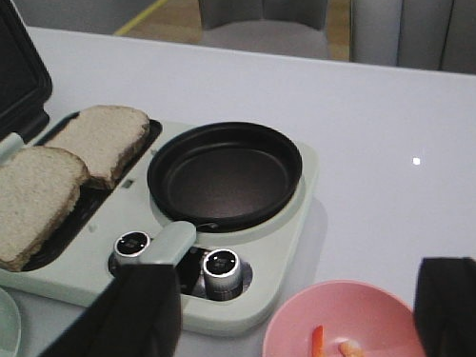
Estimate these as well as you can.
I need to know which is nearer the camera, the pink bowl or the black pan.

the pink bowl

teleop here, will the black pan fit between the pads at 8 cm open? (Y/N)

N

